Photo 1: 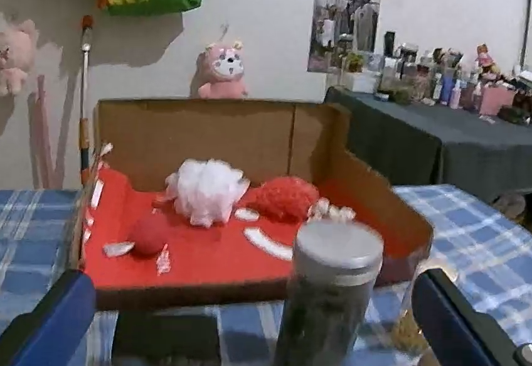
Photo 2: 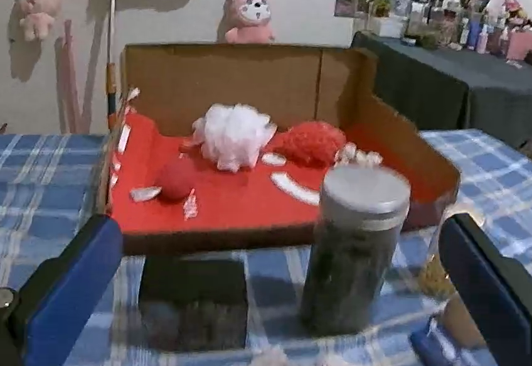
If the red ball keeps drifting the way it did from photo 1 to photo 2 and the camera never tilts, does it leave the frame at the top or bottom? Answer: top
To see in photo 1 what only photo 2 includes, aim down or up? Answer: down
